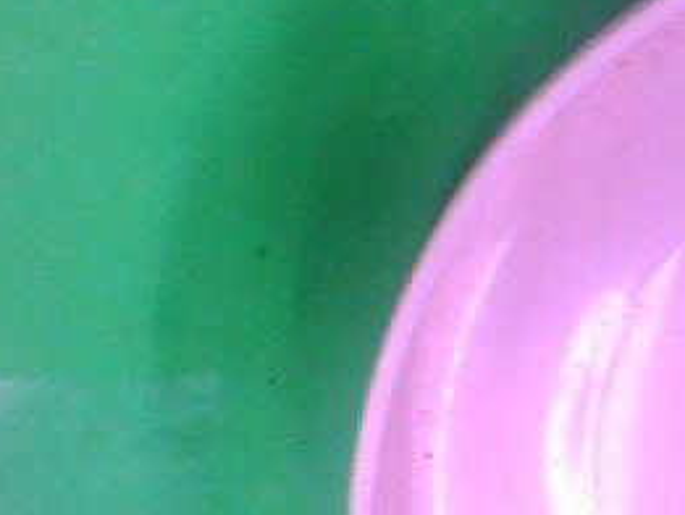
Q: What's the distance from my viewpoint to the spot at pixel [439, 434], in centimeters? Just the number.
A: 21.4
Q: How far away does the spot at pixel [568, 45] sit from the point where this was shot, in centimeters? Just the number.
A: 20.0
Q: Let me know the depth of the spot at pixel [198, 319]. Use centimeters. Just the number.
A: 20.6
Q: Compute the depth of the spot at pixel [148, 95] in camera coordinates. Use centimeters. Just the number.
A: 19.7
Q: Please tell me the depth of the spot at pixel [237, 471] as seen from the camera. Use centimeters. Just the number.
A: 21.3
